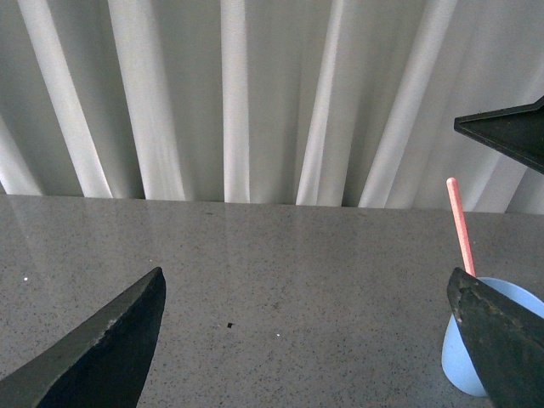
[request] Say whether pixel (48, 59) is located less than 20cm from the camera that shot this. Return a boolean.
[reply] false
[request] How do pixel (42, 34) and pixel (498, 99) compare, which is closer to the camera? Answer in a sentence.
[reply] Weighing pixel (42, 34) against pixel (498, 99) for camera distance, the nearer is pixel (42, 34).
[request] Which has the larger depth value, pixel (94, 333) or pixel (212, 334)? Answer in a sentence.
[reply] Between pixel (94, 333) and pixel (212, 334), the object deeper in the scene is pixel (212, 334).
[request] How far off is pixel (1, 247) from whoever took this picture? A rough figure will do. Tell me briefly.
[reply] Pixel (1, 247) has a depth from the camera of 51cm.
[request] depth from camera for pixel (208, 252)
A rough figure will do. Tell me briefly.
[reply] The photo places pixel (208, 252) at a depth of 52cm.
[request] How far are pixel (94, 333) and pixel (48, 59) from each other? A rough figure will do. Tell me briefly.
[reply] The real-world distance between pixel (94, 333) and pixel (48, 59) is approximately 56cm.
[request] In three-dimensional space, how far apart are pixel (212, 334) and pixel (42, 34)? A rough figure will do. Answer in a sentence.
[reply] A straight line from pixel (212, 334) to pixel (42, 34) would be 47cm long.
